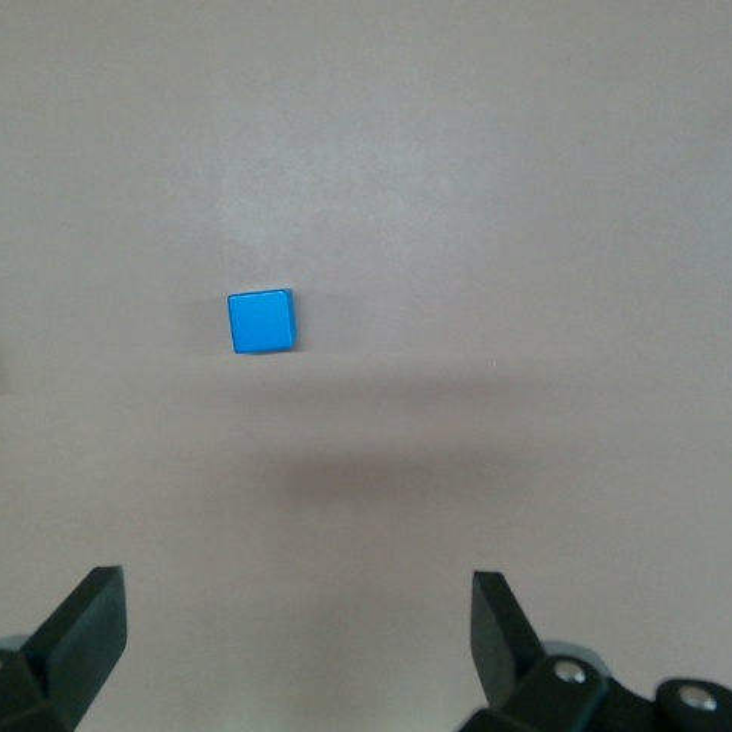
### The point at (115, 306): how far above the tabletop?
0.0 inches

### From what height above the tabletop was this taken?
21.2 inches

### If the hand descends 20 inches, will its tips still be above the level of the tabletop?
No

